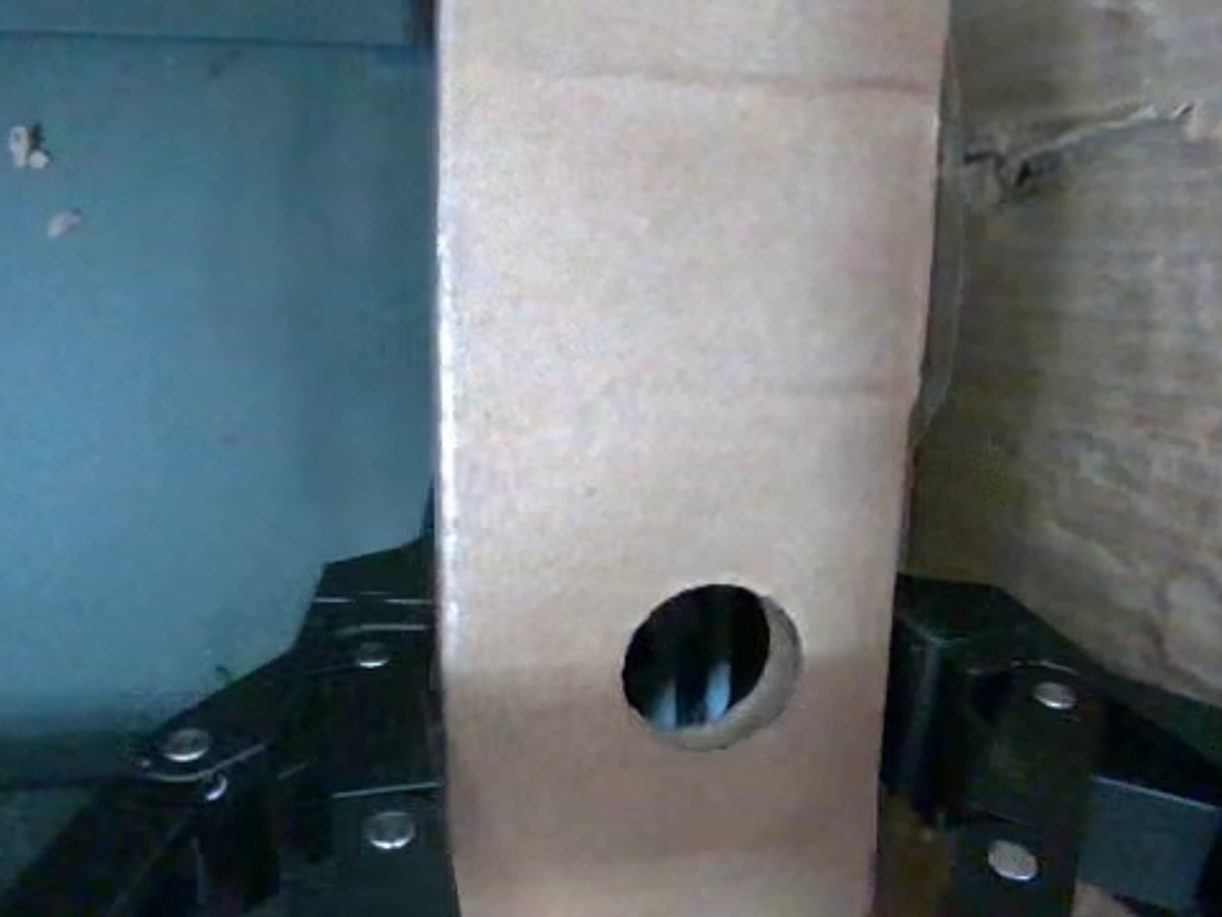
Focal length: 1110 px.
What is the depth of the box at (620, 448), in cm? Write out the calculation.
Physical size: about 5.2 cm
Endpoints: (441, 447), (909, 451)
Apparent size = sqrt((909 - 441)^2 + (451 - 447)^2) = 468 px
Depth = focal length * physical size / apparent size = 1110 * 5.2 / 468 = 12.3 cm
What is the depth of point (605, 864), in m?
0.126
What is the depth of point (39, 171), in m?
0.242
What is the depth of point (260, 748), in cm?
10.5
